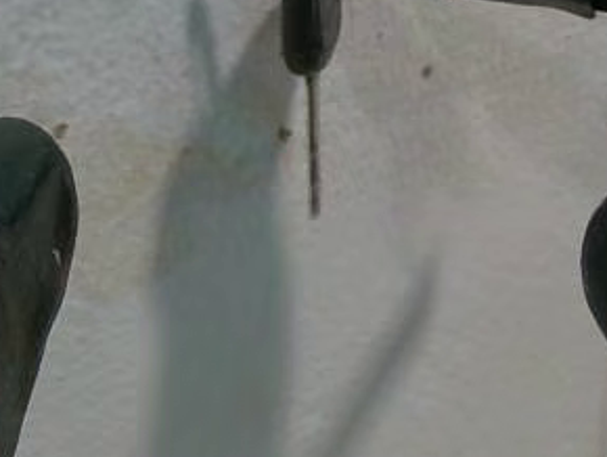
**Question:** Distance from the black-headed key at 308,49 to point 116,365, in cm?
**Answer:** 11.0 cm

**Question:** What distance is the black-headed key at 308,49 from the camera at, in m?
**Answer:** 0.233 m

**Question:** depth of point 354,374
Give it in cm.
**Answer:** 32.1 cm

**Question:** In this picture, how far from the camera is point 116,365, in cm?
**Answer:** 25.7 cm

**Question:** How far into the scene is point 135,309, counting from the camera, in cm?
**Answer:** 25.1 cm

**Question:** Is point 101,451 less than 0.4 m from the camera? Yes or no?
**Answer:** yes

